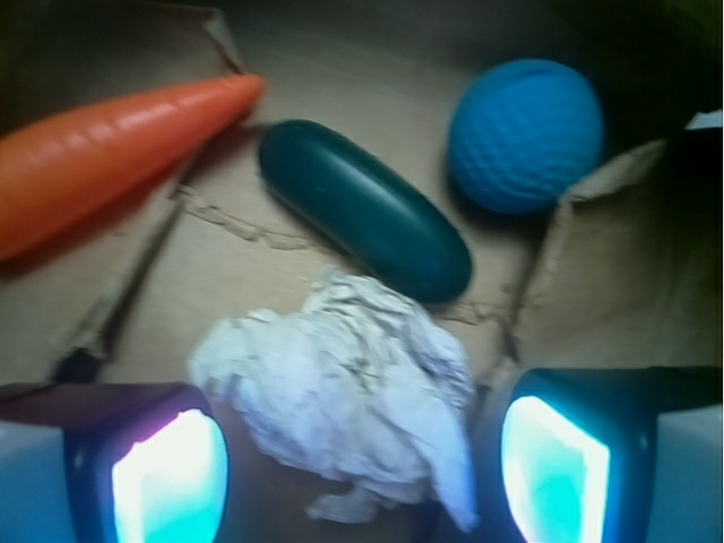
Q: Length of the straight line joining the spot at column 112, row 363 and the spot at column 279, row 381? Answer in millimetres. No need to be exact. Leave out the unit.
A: 60
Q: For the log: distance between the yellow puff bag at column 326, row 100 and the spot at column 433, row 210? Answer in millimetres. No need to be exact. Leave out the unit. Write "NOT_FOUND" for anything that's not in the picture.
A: NOT_FOUND
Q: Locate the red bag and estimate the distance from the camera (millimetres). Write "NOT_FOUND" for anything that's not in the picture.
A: NOT_FOUND
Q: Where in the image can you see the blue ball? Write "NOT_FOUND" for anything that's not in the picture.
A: column 526, row 136
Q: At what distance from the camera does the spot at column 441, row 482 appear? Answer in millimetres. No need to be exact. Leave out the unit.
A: 62
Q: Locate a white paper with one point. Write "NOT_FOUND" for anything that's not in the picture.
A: column 345, row 390
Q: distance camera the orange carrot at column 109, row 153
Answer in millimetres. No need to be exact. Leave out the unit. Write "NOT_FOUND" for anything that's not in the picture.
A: 92
